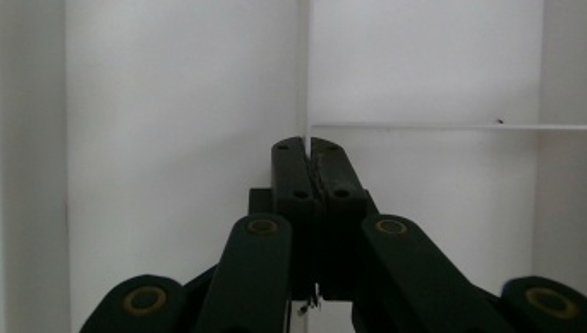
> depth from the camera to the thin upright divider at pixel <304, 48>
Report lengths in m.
The camera is 0.153 m from the thin upright divider at pixel <304, 48>.
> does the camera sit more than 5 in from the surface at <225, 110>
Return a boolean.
True
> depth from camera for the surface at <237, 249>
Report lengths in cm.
Close to 6.6 cm.
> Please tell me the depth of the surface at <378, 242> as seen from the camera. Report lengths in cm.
Somewhere near 7.1 cm.
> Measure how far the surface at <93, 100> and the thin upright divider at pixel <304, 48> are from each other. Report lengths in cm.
Straight line: 9.9 cm.
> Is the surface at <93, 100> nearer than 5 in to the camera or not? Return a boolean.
False
